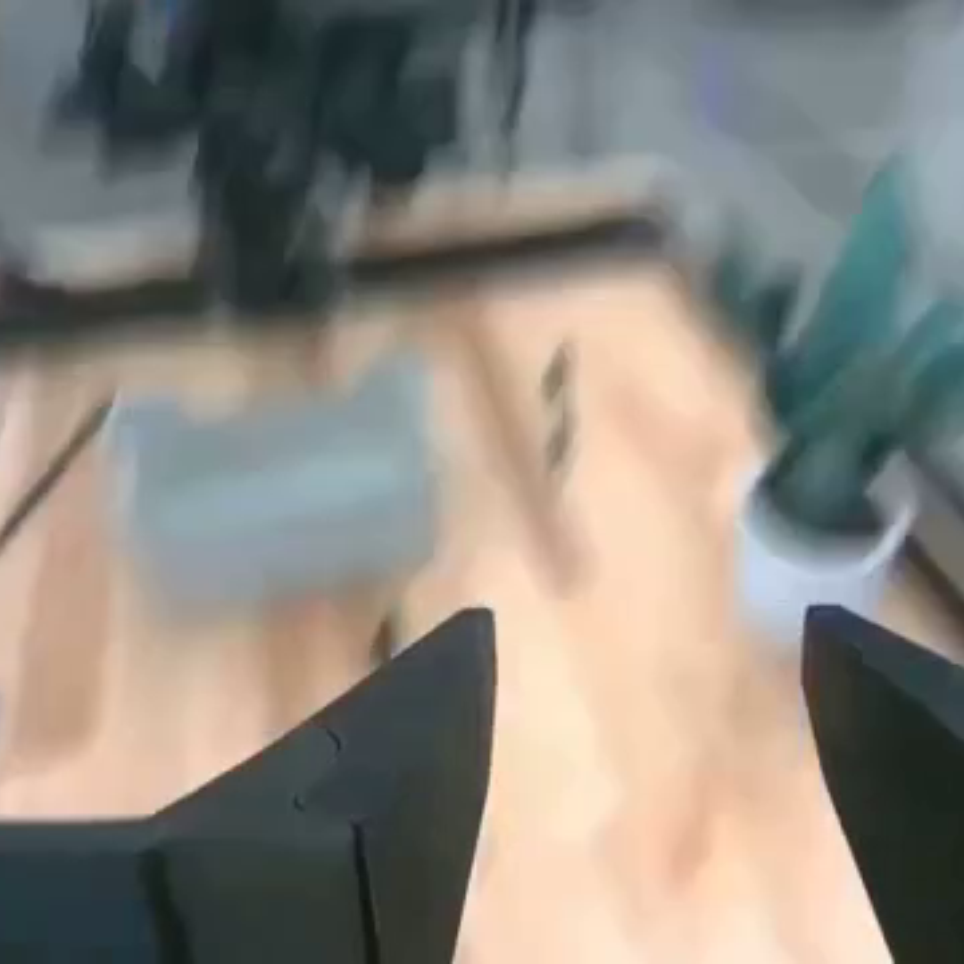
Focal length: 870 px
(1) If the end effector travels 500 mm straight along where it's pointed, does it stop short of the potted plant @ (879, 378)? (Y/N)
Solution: N.
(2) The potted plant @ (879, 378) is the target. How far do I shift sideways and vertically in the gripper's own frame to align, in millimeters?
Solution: 135 mm right and 38 mm down.
